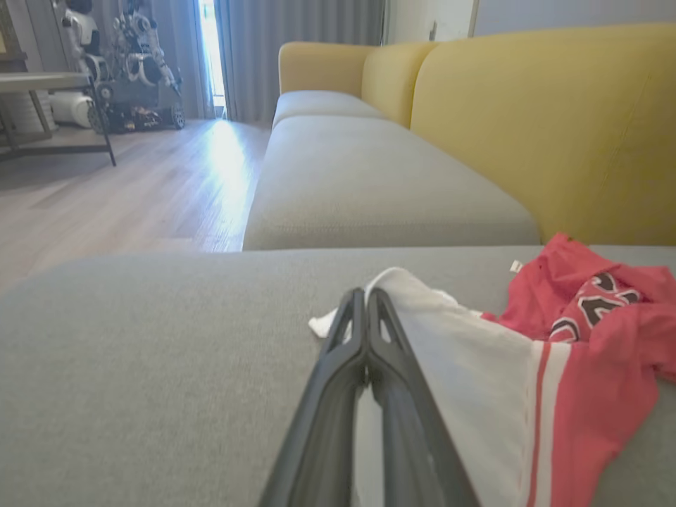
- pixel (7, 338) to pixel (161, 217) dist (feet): 3.9
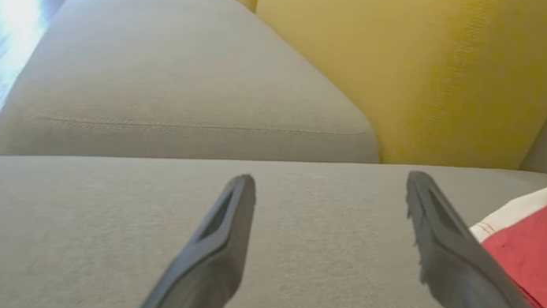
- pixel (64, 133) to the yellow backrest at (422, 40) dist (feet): 1.8
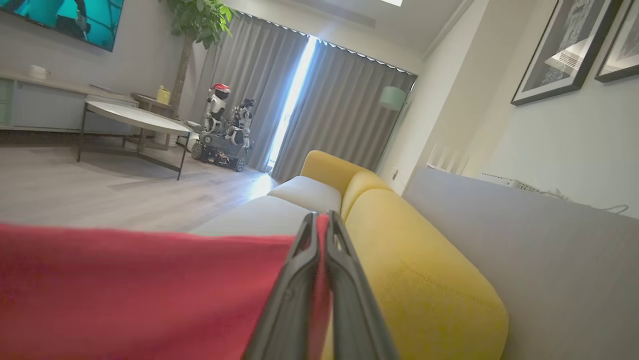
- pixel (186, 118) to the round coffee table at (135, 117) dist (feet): 6.1
